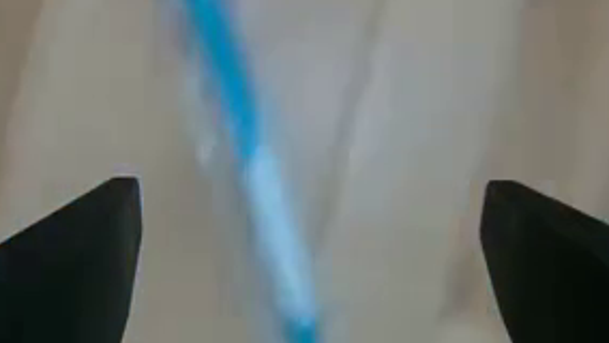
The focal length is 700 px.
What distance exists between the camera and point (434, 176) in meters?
0.22

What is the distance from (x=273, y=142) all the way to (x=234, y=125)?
0.01 meters

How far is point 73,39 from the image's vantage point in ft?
0.60

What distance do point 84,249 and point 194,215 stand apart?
0.12 m

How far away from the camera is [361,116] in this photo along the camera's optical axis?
0.692 feet

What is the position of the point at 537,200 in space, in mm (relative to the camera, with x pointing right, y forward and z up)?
(32, 101, -4)

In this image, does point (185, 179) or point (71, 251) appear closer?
point (71, 251)

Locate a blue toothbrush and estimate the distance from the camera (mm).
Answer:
[228, 108], 198 mm

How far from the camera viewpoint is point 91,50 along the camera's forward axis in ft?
0.60

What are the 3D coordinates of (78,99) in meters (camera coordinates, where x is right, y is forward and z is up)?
(-0.061, 0.184, 0.019)

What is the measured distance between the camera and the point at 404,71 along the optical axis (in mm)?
214

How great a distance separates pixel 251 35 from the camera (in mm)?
198

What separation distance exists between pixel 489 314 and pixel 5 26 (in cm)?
16.7

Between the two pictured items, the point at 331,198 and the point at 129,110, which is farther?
the point at 331,198

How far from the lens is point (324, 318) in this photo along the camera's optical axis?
0.21 m

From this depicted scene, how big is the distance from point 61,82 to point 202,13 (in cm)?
4.4

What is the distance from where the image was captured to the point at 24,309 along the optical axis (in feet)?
0.22

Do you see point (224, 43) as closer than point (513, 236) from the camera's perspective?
No
